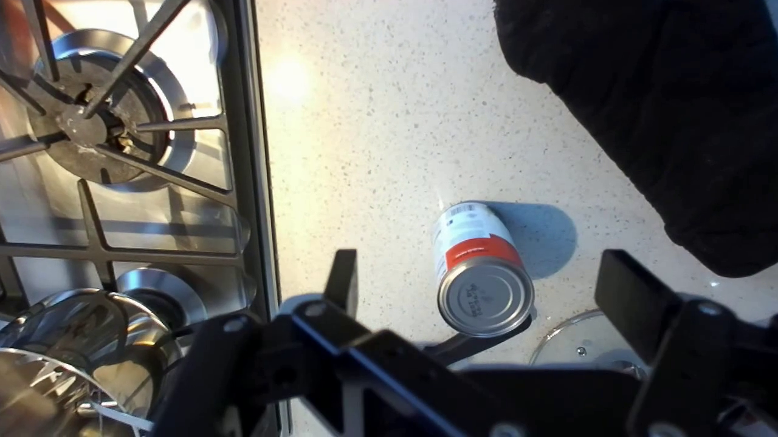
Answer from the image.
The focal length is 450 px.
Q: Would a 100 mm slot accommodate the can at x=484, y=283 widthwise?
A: Yes
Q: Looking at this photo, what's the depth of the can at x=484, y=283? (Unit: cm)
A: ~33.7 cm
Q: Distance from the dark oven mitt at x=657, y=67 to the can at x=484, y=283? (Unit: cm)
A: ~22.1 cm
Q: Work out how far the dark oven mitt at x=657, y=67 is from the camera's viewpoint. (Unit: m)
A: ~0.354 m
